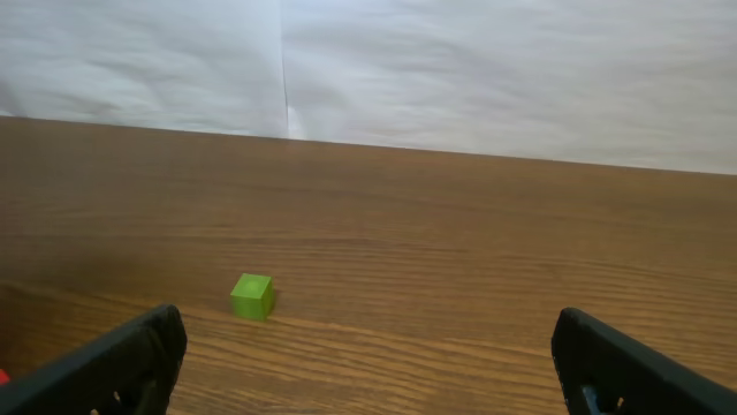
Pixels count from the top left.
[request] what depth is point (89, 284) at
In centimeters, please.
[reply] Roughly 35.0 cm
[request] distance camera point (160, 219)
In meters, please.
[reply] Roughly 0.443 m
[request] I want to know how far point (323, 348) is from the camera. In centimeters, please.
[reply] Roughly 29.4 cm
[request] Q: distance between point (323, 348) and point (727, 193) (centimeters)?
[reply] Roughly 60.2 cm
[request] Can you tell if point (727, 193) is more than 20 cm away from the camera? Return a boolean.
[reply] True
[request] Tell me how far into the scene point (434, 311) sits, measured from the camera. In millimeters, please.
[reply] Roughly 329 mm
